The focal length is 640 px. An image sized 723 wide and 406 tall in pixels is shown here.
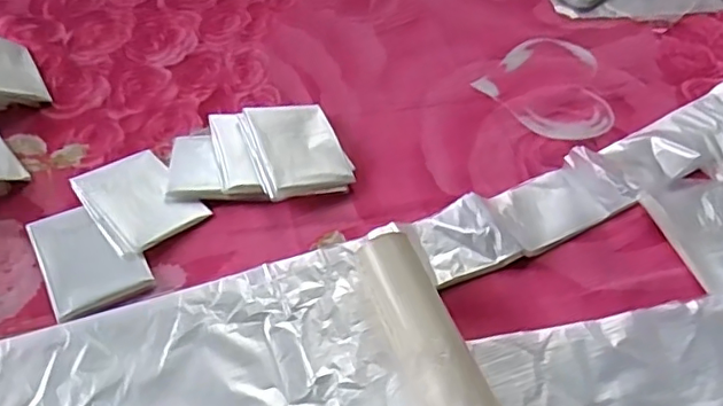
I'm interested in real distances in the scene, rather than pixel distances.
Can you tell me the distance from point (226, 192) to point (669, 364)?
310 mm

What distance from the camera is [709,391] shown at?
0.377 meters

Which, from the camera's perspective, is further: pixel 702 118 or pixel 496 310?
pixel 702 118

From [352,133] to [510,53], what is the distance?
17.4cm

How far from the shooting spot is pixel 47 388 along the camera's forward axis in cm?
36.6

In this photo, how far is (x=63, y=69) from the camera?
0.538 m

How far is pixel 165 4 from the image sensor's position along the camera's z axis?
60.6 cm

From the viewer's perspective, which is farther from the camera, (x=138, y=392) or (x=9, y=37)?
(x=9, y=37)

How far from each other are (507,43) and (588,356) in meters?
0.309

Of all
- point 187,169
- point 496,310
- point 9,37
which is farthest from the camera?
point 9,37

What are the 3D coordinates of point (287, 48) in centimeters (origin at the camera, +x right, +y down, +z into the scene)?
(-6.6, -13.8, 57.3)

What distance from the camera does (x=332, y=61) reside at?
0.563 metres

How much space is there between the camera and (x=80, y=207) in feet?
1.461

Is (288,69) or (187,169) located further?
(288,69)

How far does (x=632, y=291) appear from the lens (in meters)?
0.432

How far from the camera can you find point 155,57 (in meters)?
0.559

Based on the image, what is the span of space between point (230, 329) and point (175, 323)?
3.5cm

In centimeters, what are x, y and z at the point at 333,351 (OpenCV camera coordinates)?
(-1.7, 9.1, 38.9)

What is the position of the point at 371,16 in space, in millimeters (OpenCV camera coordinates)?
(9, -174, 601)

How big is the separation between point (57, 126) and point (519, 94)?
0.376 m

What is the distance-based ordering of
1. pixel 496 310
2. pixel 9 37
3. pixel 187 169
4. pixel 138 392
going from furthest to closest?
pixel 9 37 → pixel 187 169 → pixel 496 310 → pixel 138 392

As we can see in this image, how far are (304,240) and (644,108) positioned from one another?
0.305m

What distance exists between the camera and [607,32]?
600 mm
